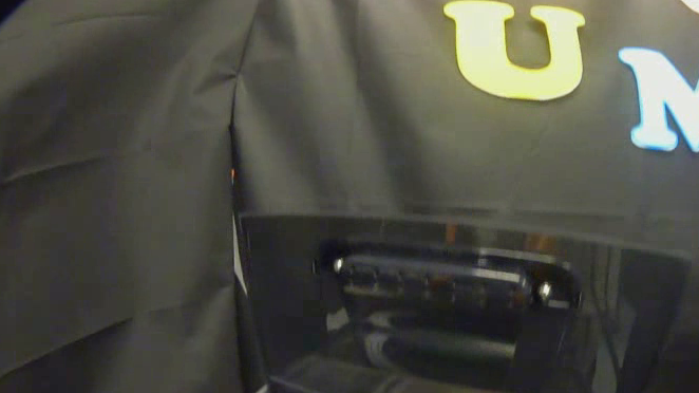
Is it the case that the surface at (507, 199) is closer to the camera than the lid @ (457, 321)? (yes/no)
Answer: No
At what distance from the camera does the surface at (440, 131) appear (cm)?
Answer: Roughly 68.6 cm
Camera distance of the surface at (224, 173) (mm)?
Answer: Roughly 716 mm
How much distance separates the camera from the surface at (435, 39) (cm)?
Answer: Roughly 70.2 cm
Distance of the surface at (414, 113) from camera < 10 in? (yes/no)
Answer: No
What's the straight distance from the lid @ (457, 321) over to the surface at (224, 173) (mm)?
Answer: Roughly 628 mm
